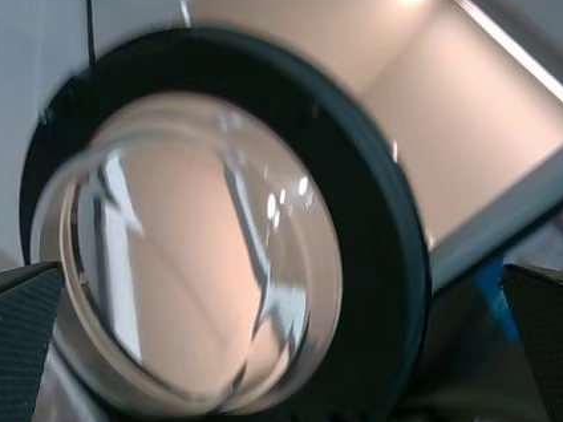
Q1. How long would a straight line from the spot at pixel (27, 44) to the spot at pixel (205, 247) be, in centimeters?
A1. 109.5 cm

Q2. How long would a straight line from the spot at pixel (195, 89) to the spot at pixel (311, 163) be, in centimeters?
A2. 10.9 cm

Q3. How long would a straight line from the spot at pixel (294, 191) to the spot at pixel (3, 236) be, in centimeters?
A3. 66.2 cm

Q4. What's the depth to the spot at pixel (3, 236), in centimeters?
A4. 84.1 cm

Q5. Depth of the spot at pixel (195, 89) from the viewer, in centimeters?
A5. 40.7 cm

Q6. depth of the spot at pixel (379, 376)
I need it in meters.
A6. 0.415 m

